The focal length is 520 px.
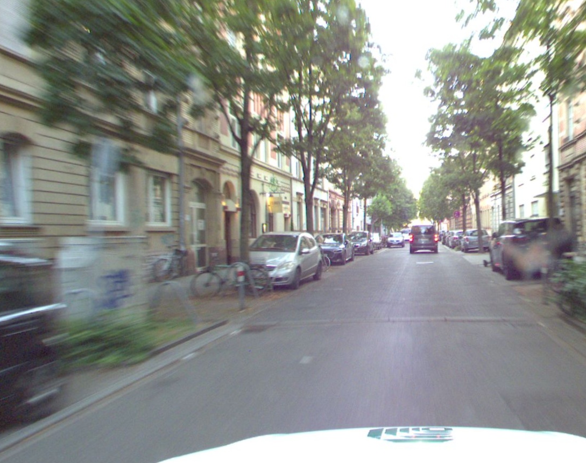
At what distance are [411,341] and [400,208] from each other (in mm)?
59013

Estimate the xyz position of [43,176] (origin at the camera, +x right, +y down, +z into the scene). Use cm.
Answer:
(-516, -118, 1275)

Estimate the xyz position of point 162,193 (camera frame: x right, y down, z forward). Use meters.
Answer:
(-4.05, -1.27, 18.66)

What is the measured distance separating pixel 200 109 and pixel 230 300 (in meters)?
4.42

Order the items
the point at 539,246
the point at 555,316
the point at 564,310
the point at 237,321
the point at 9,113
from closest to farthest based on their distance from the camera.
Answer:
the point at 564,310, the point at 555,316, the point at 237,321, the point at 9,113, the point at 539,246

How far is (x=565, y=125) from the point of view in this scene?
22059 millimetres

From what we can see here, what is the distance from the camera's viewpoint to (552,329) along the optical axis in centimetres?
752

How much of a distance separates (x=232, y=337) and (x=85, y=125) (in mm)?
3745

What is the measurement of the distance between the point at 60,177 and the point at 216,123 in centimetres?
921

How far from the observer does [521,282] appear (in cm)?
1365

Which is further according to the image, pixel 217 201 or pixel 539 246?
pixel 217 201

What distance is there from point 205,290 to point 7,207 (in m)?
4.94

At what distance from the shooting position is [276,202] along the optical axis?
27625mm

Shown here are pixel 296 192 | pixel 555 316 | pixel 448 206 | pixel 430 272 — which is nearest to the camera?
pixel 555 316

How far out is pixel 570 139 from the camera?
21.9m

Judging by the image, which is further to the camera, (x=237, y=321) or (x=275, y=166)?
(x=275, y=166)

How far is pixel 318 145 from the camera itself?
2297 cm

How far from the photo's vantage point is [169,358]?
751cm

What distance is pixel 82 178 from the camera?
14.0 metres

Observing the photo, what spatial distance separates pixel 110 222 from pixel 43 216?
125 inches

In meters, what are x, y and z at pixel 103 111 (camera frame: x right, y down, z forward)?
(-2.49, -1.64, 7.95)

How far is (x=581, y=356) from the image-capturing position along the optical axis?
5.88m

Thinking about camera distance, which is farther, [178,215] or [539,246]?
[178,215]
